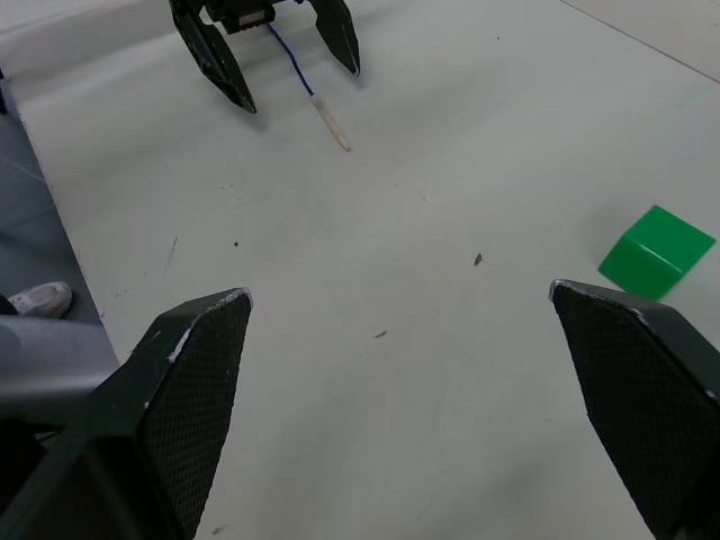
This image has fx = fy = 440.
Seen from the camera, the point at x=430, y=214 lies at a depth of 9.0 in.
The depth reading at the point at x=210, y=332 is 3.1 in.
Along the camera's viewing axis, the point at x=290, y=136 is 10.5 in out.
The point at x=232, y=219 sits 9.2 in from the camera.
